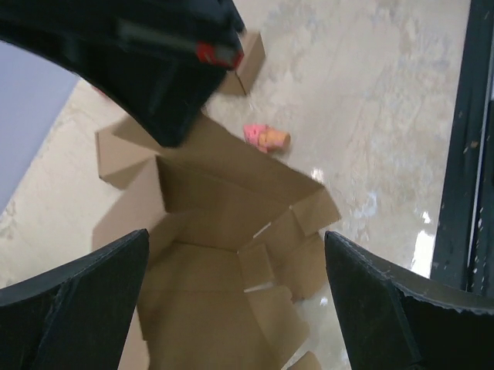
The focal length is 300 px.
You're trying to reach the shallow brown corrugated-cardboard paper box at pixel (232, 219). Move left or right? Tell me briefly.
From what I can see, left.

How far does the hand have to reach forward to get level with the small pink toy at pixel (263, 136)? Tell me briefly.
The small pink toy at pixel (263, 136) is 25.9 cm ahead.

Is the small pink toy at pixel (263, 136) on the gripper's right or left side? Tell me briefly.
Going by the photo, right.

